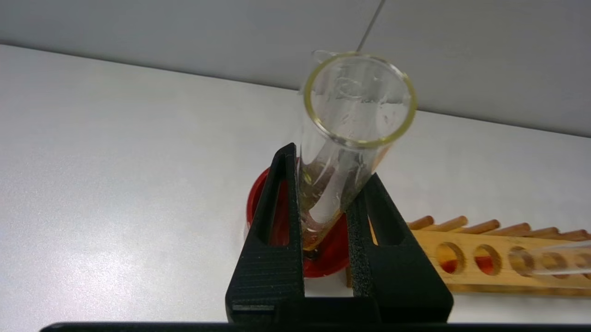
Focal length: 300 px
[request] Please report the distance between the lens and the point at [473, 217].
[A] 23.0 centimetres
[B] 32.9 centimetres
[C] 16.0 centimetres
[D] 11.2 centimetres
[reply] [B] 32.9 centimetres
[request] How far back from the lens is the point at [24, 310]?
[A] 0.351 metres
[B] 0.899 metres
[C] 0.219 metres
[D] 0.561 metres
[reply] [C] 0.219 metres
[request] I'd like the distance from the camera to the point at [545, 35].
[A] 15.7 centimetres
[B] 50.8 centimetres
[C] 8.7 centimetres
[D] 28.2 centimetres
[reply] [D] 28.2 centimetres
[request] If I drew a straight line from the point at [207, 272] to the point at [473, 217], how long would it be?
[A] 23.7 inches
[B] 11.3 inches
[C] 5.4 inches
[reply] [B] 11.3 inches
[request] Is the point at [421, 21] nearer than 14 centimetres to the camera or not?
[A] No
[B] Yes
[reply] [A] No
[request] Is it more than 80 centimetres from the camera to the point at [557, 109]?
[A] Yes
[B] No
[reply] [B] No
